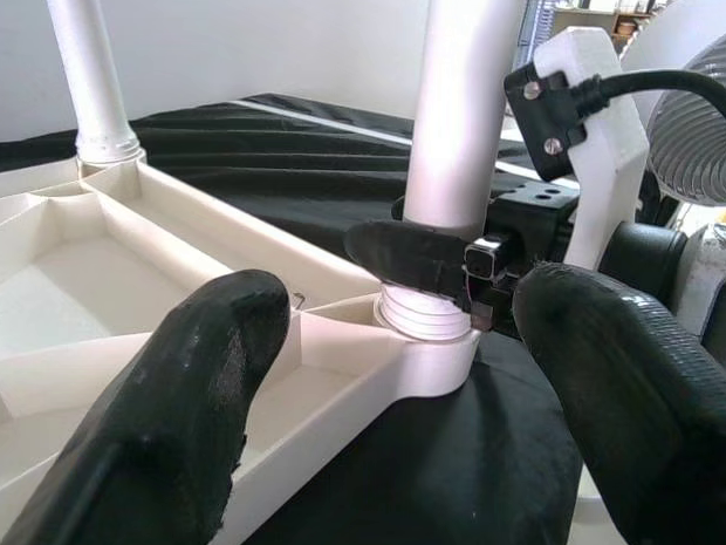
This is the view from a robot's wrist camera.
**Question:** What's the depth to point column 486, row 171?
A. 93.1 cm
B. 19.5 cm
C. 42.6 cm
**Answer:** B

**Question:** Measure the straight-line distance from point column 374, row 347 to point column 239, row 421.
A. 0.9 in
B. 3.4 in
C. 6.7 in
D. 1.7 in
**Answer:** C

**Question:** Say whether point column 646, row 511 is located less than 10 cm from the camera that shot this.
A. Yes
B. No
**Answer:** A

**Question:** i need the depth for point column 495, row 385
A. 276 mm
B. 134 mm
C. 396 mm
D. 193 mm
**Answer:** A

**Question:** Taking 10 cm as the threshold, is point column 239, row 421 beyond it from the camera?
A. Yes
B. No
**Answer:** B

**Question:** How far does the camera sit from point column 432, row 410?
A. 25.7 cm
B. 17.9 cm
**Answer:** A

